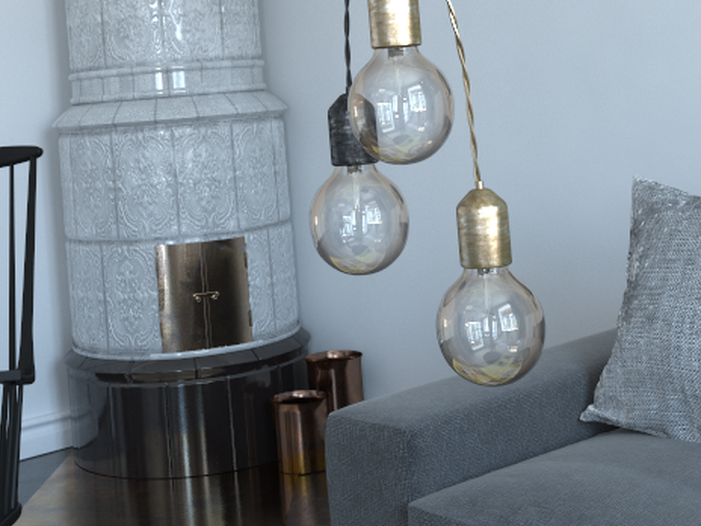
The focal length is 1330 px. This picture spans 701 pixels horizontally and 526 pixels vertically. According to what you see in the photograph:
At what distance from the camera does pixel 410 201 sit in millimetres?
3908

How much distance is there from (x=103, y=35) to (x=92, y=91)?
17 centimetres

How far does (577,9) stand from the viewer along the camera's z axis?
337 cm

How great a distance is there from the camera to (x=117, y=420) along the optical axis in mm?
3948

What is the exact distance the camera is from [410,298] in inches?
156

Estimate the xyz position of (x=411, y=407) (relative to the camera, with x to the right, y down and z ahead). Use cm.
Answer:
(11, 25, 247)

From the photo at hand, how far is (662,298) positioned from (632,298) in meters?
0.09

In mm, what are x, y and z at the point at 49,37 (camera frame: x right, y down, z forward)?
(-980, -728, 4242)

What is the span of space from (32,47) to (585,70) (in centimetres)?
183

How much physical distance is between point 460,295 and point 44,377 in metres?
3.57

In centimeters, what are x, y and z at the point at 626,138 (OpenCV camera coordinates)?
(68, -31, 332)

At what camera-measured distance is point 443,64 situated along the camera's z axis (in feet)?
12.2

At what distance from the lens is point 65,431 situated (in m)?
4.35

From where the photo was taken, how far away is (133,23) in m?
3.84

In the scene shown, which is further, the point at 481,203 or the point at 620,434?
the point at 620,434

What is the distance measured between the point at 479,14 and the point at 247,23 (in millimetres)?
783

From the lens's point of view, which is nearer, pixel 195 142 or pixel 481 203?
pixel 481 203

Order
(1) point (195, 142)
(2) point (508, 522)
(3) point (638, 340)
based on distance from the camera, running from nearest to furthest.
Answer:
(2) point (508, 522) → (3) point (638, 340) → (1) point (195, 142)

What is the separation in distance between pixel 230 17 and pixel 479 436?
1877 mm

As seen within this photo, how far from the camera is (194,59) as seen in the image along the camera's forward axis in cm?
387

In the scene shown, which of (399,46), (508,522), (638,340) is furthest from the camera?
(638,340)

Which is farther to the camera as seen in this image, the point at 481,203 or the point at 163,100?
the point at 163,100

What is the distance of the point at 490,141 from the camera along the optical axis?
365 centimetres
